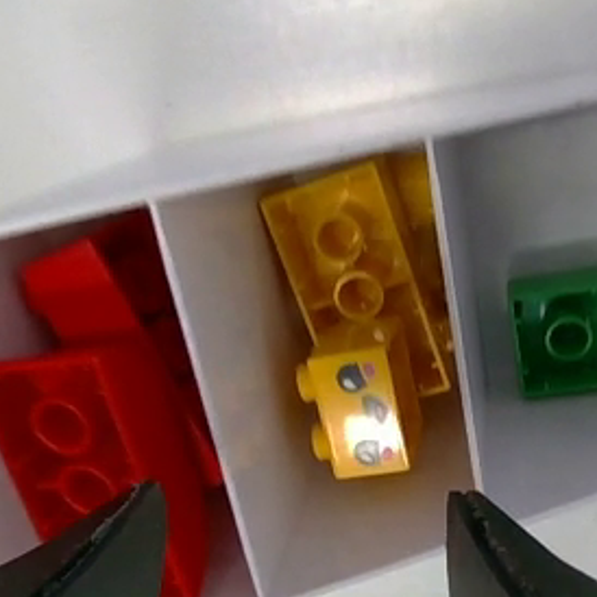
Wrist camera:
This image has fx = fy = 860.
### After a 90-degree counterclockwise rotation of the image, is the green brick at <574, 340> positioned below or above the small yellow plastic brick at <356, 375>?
above

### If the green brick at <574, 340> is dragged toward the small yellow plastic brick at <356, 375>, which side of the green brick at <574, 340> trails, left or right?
right

